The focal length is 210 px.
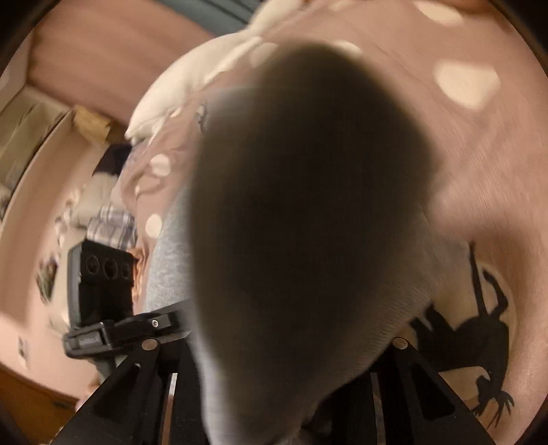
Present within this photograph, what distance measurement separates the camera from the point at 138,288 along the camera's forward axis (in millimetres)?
517

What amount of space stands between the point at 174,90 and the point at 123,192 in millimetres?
398

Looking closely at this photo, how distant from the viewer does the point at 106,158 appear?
3.474ft

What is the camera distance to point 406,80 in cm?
12.8

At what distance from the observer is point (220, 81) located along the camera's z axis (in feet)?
1.20

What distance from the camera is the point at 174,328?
0.10 m

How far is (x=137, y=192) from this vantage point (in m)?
0.57

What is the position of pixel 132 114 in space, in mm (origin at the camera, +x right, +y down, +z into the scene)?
(-1005, -856, 1066)

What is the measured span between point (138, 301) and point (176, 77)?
659 mm

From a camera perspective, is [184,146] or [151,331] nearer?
[151,331]

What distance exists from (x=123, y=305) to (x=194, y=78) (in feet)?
1.92

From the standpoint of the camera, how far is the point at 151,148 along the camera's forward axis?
1.626 feet

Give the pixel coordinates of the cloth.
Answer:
(301, 219)

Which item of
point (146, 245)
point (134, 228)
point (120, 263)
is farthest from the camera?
point (134, 228)

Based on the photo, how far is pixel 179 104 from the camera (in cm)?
47.9

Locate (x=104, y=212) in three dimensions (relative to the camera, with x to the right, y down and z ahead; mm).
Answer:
(-916, -121, 872)

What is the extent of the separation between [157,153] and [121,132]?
122.9 cm

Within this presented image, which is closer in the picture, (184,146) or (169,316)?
(169,316)
